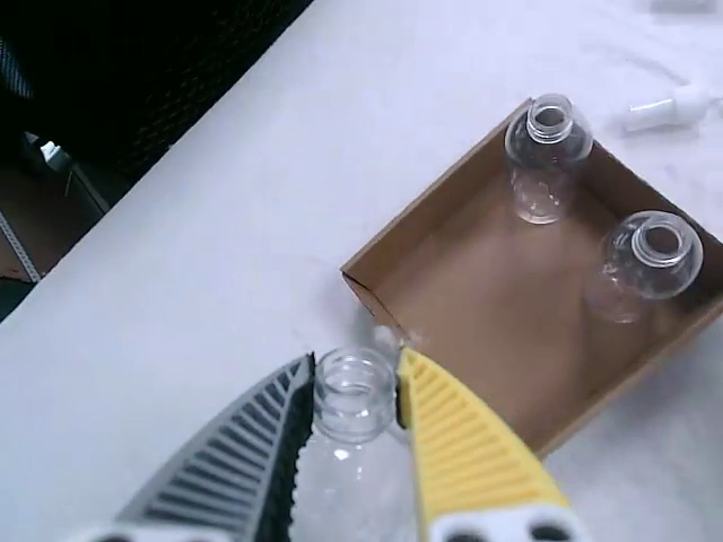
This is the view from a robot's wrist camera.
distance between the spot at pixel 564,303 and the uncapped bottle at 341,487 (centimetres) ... 18.2
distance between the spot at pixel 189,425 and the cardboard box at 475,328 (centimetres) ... 21.3
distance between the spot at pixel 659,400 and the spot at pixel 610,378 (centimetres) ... 2.8
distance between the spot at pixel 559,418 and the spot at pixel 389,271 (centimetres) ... 13.8
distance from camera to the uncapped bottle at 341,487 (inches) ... 12.9
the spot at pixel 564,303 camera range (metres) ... 0.316
